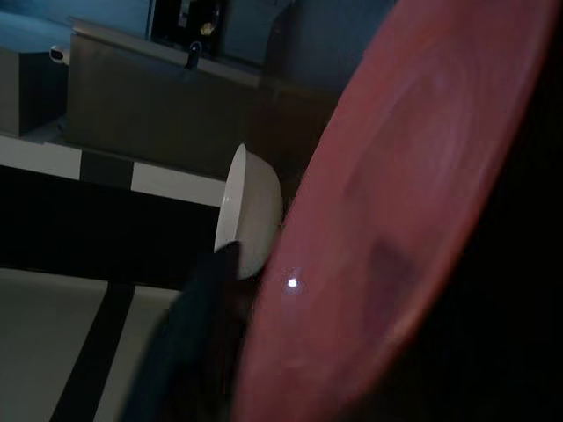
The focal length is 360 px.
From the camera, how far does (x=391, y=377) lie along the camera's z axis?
0.228 feet

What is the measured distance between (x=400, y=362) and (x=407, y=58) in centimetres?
14.2

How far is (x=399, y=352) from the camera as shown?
74 mm

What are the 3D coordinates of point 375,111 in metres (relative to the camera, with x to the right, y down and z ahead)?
(0.049, -0.051, 0.187)

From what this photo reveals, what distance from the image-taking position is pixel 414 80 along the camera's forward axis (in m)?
0.152

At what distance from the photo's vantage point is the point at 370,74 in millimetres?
202

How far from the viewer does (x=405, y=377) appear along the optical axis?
6.9 cm

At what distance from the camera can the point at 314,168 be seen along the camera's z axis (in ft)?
0.775

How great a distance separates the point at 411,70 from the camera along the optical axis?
158mm

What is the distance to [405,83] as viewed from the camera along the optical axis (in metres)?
0.161

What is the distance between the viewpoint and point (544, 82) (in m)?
0.095

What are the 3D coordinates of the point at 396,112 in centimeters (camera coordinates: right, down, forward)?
(5.2, -4.4, 16.3)

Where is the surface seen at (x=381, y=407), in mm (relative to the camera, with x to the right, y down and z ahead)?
(18, 37, 66)
